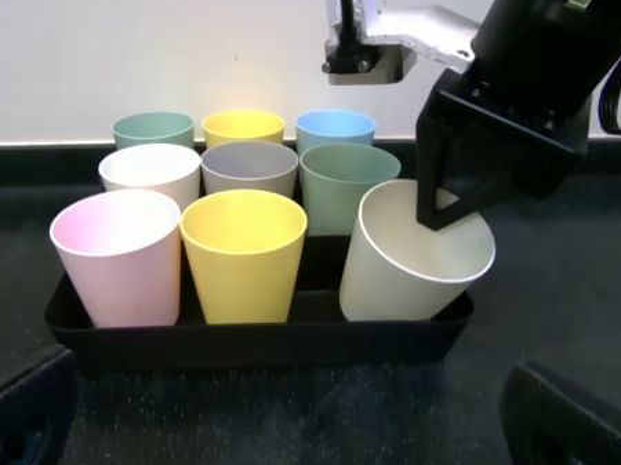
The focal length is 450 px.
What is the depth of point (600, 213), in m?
0.458
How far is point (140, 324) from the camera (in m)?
0.264
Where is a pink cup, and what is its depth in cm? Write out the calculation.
Position in the image: (115, 233)
Endpoints: (113, 193), (119, 326)
Apparent size = sqrt((119 - 113)^2 + (326 - 193)^2) = 133 px
True size: about 8.5 cm
Distance from the camera = focal length * true size / apparent size = 450 * 8.5 / 133 = 28.8 cm
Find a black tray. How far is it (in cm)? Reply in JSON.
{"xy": [320, 340], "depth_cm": 26.3}
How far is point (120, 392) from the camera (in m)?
0.267
